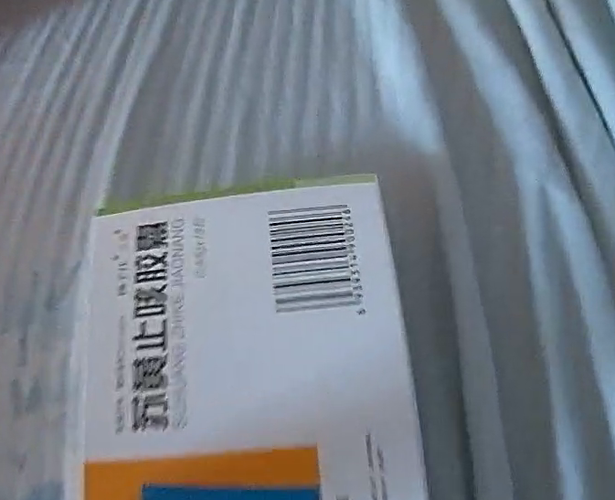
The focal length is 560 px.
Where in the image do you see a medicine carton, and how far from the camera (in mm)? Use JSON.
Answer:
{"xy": [257, 440], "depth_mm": 115}

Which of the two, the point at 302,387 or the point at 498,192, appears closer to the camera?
the point at 302,387

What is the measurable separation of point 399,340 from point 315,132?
3.33 inches

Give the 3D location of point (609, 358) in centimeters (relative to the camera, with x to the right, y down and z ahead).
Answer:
(8.1, 2.5, 13.3)

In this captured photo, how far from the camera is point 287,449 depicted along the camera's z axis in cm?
11.3

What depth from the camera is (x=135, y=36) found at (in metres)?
0.221

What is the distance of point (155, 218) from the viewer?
145mm

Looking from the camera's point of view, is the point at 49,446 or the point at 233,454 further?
the point at 49,446

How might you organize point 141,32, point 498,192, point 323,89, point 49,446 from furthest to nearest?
point 141,32, point 323,89, point 498,192, point 49,446

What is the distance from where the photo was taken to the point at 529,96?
7.22 inches

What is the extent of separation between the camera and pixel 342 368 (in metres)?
0.122

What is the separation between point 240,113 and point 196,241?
68 mm

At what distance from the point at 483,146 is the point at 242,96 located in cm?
8.3

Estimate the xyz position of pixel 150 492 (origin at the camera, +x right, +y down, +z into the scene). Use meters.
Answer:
(-0.034, 0.051, 0.109)

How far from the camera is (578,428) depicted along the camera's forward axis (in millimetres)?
125

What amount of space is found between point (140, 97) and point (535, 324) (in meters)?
0.155

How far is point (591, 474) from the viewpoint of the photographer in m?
0.118

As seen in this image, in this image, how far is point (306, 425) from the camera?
0.380 ft
